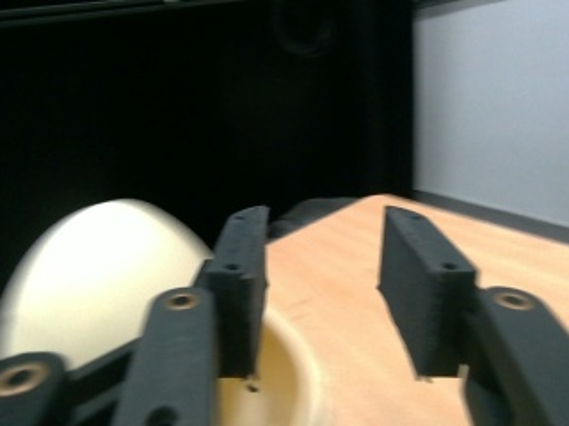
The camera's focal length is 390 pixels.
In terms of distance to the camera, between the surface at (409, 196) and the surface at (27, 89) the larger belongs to the surface at (409, 196).
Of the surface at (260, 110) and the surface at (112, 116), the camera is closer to the surface at (112, 116).
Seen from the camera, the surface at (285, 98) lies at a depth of 1.6m.
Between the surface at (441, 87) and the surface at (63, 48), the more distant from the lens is the surface at (441, 87).
